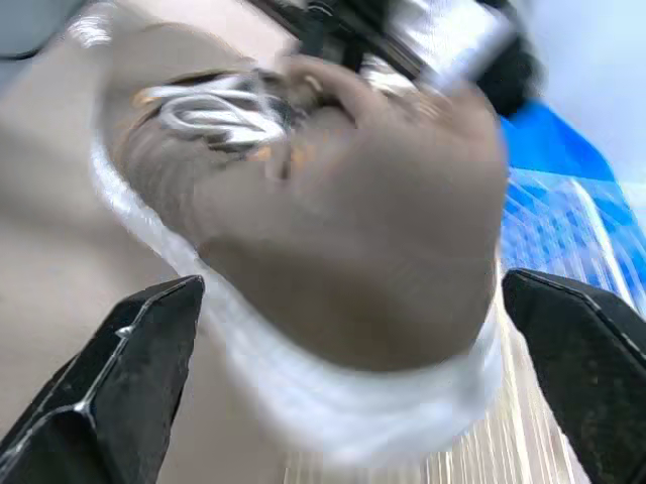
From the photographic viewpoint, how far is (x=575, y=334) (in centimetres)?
7.3

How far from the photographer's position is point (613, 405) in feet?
0.208

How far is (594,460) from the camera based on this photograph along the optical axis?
0.219 feet

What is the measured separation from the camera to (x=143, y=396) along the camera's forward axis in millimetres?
68

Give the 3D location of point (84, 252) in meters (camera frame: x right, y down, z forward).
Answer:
(-0.144, 0.004, 0.238)

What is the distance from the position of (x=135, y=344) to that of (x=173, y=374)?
0.66 inches

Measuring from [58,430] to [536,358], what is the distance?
0.298 feet

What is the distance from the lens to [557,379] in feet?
0.257

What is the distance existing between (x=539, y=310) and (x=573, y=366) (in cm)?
1.4

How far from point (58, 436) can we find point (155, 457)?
2.1 cm

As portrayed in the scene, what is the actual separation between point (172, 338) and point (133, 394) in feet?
0.057

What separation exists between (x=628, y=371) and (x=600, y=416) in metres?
0.010

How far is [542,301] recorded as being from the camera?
8.4 cm

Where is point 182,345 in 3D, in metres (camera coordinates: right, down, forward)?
(-0.031, 0.022, 0.087)

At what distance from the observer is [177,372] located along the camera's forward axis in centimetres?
8.2

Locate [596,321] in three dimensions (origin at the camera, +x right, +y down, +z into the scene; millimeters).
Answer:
(48, 13, 68)

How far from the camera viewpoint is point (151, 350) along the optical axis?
7.2 cm

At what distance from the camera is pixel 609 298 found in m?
0.071
